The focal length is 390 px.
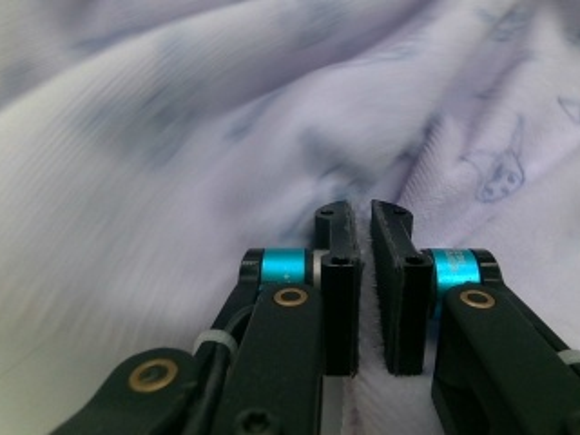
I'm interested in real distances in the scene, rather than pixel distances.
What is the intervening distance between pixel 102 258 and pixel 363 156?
0.079 metres

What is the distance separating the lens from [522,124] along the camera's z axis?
0.135 m

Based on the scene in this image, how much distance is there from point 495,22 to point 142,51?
14.4 centimetres

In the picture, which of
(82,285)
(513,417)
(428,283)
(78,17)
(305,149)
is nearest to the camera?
(513,417)

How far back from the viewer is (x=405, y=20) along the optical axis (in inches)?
6.42

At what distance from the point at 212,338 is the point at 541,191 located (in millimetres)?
109

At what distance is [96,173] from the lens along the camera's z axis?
0.119 metres

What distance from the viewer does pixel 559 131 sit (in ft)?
0.433

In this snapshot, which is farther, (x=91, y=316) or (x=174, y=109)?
(x=174, y=109)

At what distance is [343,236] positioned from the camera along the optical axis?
8.9cm

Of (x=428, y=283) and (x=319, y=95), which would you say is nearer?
(x=428, y=283)

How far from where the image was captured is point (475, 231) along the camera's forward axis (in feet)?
0.370

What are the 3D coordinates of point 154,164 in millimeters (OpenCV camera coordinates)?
(-41, -16, 124)

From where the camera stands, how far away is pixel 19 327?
0.371 feet

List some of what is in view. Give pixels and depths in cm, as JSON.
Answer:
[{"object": "cloth", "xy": [120, 136], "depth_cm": 12.7}]

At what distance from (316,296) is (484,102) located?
0.385 feet

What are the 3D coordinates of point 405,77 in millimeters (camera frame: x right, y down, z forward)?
(43, -52, 144)

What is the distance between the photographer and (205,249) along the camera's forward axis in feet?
0.348
